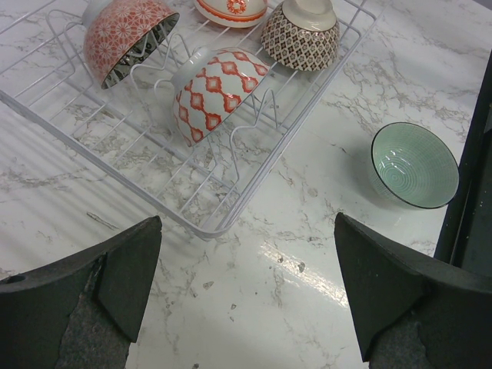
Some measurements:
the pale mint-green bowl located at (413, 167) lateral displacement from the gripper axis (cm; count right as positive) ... +21.4
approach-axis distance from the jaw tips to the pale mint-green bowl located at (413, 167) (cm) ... 18.5
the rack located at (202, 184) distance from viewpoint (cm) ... 35.1
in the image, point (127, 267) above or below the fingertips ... below
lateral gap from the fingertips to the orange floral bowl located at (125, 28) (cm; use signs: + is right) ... -11.2
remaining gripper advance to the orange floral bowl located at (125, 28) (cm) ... 20.5
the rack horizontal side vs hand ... left
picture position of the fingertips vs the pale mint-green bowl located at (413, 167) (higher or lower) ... lower
